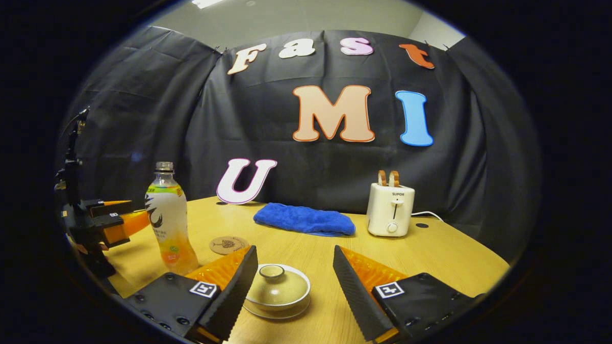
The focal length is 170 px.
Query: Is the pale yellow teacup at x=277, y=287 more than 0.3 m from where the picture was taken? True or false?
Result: false
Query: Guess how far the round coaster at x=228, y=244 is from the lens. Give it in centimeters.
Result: approximately 32 cm
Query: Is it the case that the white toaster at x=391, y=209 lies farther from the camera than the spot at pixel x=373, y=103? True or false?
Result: false
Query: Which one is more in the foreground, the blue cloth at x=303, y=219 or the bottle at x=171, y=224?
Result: the bottle
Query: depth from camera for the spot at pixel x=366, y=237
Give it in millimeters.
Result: approximately 433 mm
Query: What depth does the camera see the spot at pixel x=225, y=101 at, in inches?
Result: approximately 37 in
